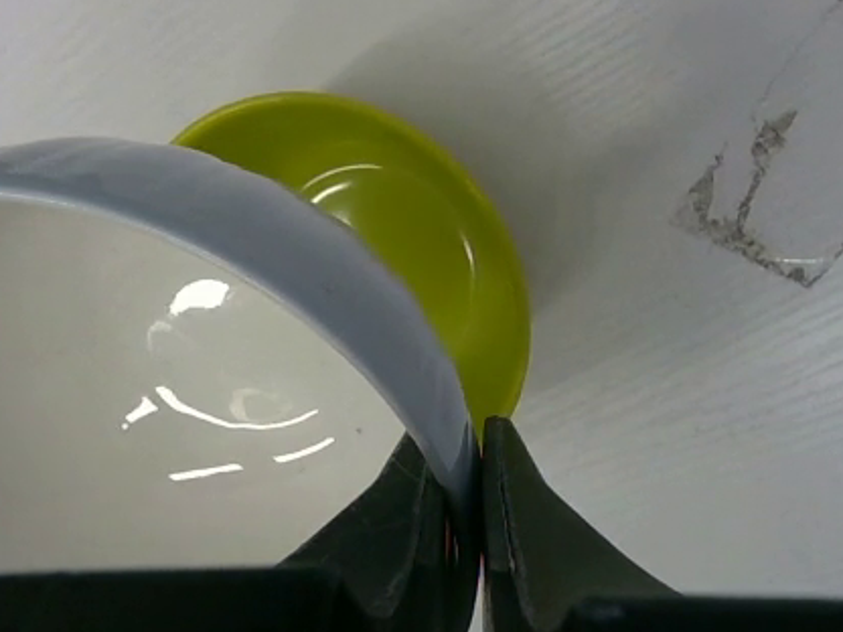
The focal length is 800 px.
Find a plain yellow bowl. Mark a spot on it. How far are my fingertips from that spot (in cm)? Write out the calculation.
Where the fingertips would meet: pixel (464, 432), depth ≈ 14.9 cm
Plain yellow bowl: pixel (359, 163), depth ≈ 22.9 cm
Forward = object depth - fingertip depth = 22.9 - 14.9 = 8.0 cm
Right of the fingertips ≈ -3.1 cm
Down from the fingertips ≈ -6.8 cm
Distance = sqrt(forward^2 + right^2 + down^2) = sqrt(8.0^2 + (-3.1)^2 + (-6.8)^2) = 10.9 cm
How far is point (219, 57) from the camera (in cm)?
24.0
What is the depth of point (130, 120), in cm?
25.5
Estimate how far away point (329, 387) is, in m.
0.164
